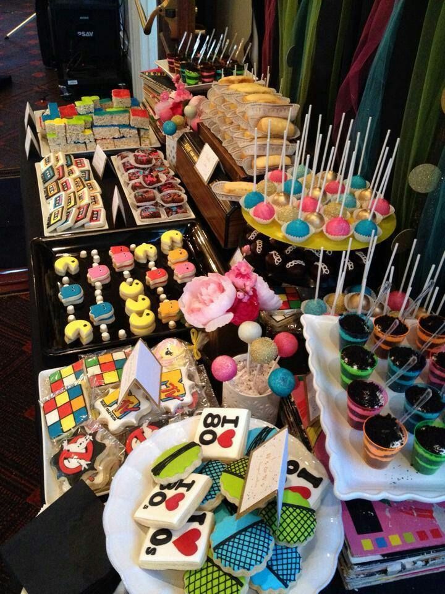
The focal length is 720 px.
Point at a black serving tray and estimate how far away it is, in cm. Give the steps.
Location: (110, 291)
Opposite edges: (36, 307), (212, 248)
Span in the image = sqrt((212 - 36)^2 + (307 - 248)^2) = 186 px
Actual span: about 38.4 cm
Depth = focal length * actual span / span in the image = 720 * 38.4 / 186 = 148.6 cm
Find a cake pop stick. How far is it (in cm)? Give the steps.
Location: (326, 177)
Opposite edges: (316, 211), (334, 146)
Span in the image = sqrt((334 - 316)^2 + (211 - 146)^2) = 67 px
Actual span: about 11.6 cm
Depth = focal length * actual span / span in the image = 720 * 11.6 / 67 = 124.7 cm
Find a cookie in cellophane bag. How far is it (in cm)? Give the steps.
Location: (86, 456)
Opposite edges: (55, 474), (116, 439)
Span in the image = sqrt((116 - 55)^2 + (474 - 439)^2) = 70 px
Actual span: about 10.4 cm
Depth = focal length * actual span / span in the image = 720 * 10.4 / 70 = 107.0 cm
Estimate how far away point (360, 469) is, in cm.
87.9
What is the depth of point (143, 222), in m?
1.643
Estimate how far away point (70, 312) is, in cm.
141.7
